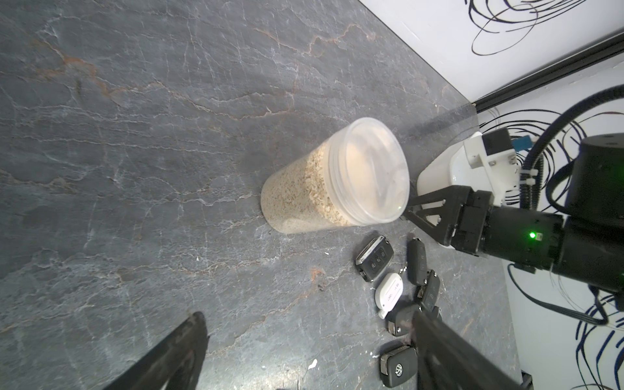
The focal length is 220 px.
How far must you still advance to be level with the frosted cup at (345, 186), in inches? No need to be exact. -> Approximately 2 in
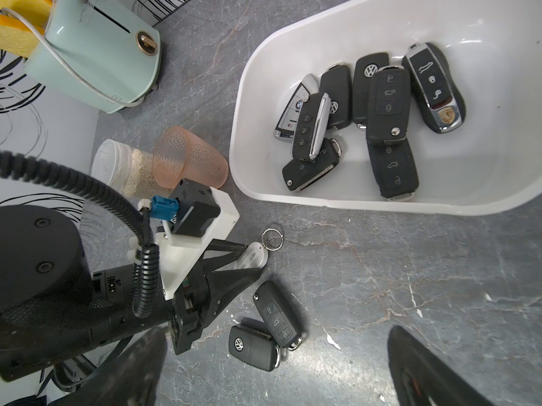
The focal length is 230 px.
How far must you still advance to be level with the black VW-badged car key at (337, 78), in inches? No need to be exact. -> Approximately 8 in
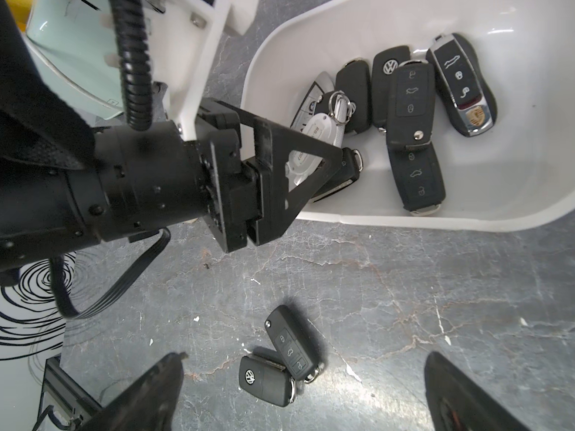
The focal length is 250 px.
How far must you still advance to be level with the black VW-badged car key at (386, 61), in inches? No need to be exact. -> Approximately 7 in
